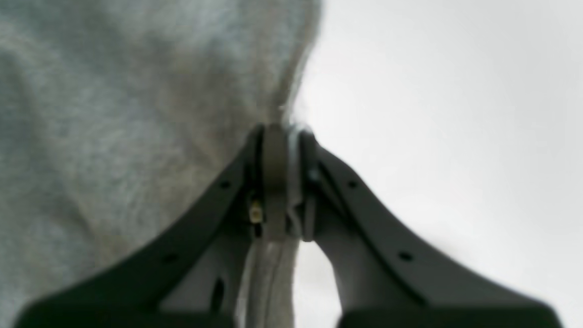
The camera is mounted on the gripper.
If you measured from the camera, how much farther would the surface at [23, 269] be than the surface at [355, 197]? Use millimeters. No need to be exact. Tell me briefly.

53mm, approximately.

